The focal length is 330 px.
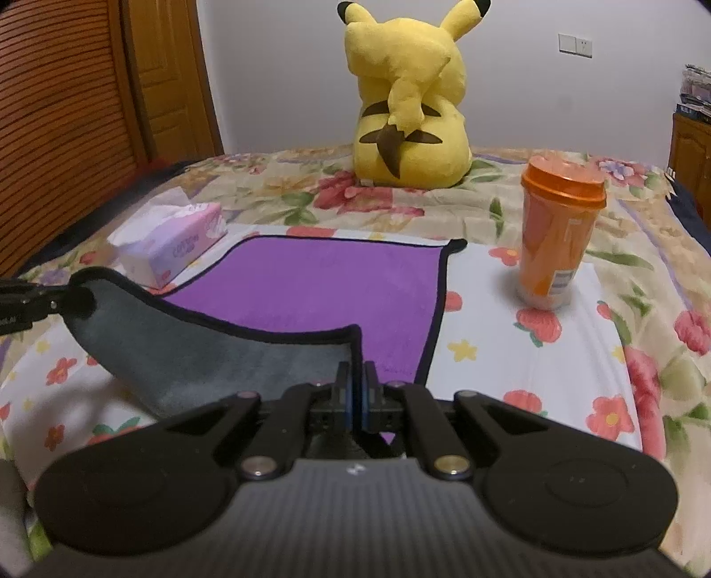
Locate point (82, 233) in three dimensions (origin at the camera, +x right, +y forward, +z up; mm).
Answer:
(-644, 560, 139)

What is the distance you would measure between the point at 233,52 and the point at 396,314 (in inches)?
74.72

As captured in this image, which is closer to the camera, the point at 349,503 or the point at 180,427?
the point at 349,503

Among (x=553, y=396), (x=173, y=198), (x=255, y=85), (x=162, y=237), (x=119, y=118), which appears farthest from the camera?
(x=255, y=85)

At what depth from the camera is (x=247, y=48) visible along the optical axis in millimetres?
1363

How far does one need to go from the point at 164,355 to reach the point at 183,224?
27.9 centimetres

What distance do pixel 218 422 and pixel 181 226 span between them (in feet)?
1.337

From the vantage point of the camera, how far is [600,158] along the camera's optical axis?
65.7cm

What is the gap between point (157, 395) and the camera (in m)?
0.185

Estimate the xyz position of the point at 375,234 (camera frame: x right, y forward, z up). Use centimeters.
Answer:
(2.3, 42.8, 7.6)

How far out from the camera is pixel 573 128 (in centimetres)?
115.3

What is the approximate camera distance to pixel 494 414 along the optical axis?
7.8 centimetres

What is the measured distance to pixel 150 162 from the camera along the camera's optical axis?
2.679 ft

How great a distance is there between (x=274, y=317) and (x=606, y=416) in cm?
30.5

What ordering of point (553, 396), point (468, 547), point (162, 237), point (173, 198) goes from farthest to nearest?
point (173, 198) → point (162, 237) → point (553, 396) → point (468, 547)

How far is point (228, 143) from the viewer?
179.0cm

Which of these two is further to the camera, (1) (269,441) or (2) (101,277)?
(2) (101,277)

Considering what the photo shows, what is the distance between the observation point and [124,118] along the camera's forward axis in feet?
2.257

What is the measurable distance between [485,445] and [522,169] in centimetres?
74.2

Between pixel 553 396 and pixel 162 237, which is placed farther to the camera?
pixel 162 237

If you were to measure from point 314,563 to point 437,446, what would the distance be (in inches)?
1.44

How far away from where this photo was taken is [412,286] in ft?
1.079

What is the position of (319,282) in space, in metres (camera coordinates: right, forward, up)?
(-0.041, 0.350, 0.011)
